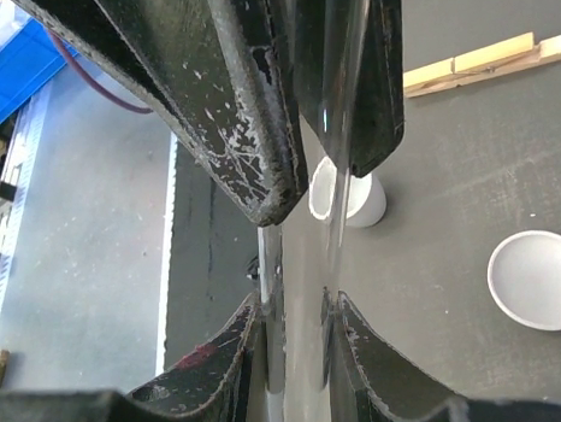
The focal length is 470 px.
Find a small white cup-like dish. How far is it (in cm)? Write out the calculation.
Position in the image: (542, 276)
Edges: (542, 232), (542, 329)
Size in the image = 329 - 232 = 97 px
Physical size ≈ 5.1 cm
Distance = focal length · physical size / size in the image = 470 · 5.1 / 97 = 24.7 cm
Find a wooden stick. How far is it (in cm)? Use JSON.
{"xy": [507, 57], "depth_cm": 29.0}
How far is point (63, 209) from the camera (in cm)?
62.3
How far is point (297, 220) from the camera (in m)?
0.094
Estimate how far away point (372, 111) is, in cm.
8.5
